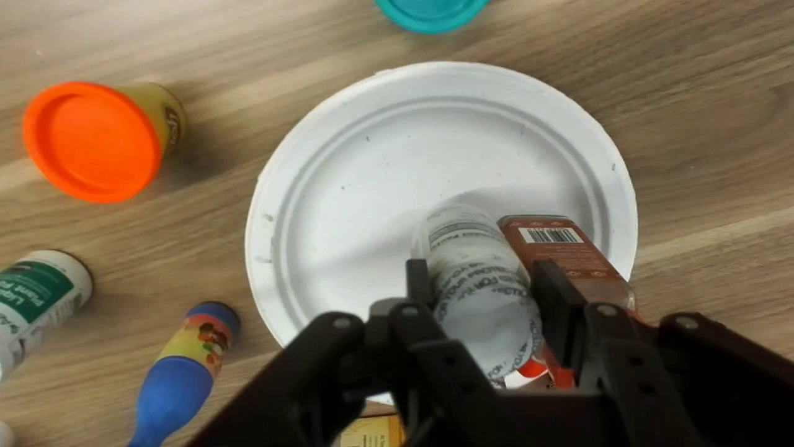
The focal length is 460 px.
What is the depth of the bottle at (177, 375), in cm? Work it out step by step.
Actual size ≈ 3.1 cm
Opposite edges: (154, 364), (209, 391)
Size in the image = √((209 - 154)² + (391 - 364)²) = 61 px
Distance from the camera = focal length × actual size / size in the image = 460 × 3.1 / 61 = 23.4 cm
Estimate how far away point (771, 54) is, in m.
0.232
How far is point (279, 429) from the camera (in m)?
0.084
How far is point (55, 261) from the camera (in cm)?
25.7
